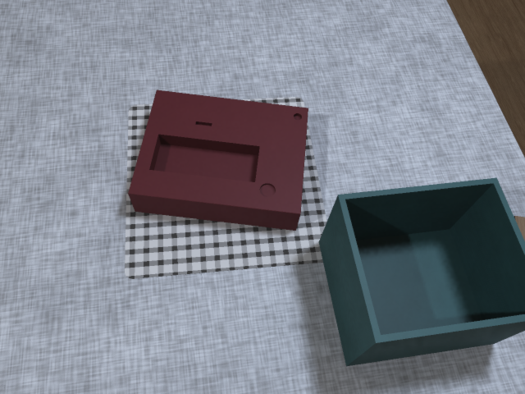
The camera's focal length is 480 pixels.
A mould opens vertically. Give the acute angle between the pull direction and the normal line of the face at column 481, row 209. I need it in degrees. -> 90
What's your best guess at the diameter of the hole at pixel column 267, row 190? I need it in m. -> 0.019
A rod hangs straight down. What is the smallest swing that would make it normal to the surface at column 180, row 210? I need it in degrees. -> 90
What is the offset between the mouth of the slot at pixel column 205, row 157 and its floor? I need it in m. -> 0.022
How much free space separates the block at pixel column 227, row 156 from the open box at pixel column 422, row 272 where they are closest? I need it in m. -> 0.032
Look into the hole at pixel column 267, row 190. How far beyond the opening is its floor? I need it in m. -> 0.004
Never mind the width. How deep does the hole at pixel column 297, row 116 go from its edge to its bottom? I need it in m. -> 0.006
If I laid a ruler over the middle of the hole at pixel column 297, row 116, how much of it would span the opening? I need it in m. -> 0.011
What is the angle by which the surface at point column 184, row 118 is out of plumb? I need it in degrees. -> 90
